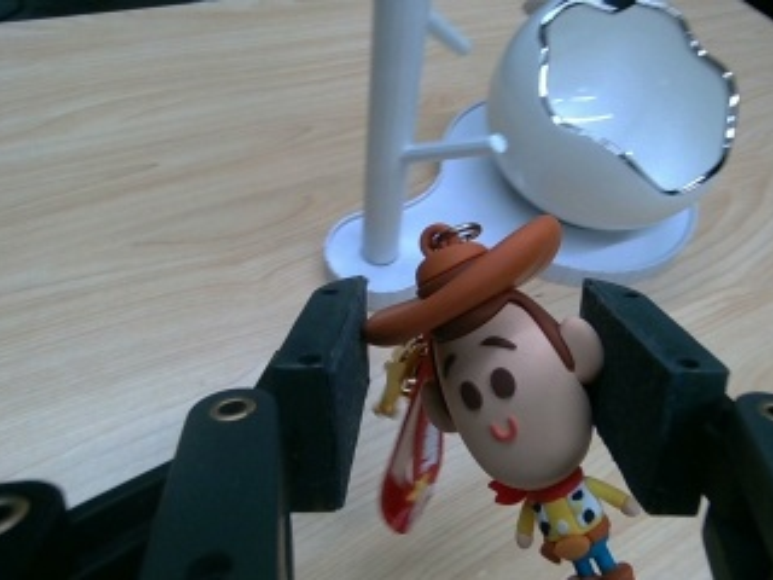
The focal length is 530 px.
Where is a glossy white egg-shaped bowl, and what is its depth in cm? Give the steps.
Location: (612, 100)
Edges: (489, 114), (735, 114)
Size in pixels = 735 − 489 = 246 px
True size ≈ 13.8 cm
Depth = focal length × true size ÷ size in pixels = 530 × 13.8 ÷ 246 = 29.7 cm
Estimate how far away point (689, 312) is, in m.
0.303
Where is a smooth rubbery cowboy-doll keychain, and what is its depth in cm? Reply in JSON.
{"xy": [513, 358], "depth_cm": 8.6}
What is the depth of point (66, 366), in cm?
23.3
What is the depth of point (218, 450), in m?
0.059
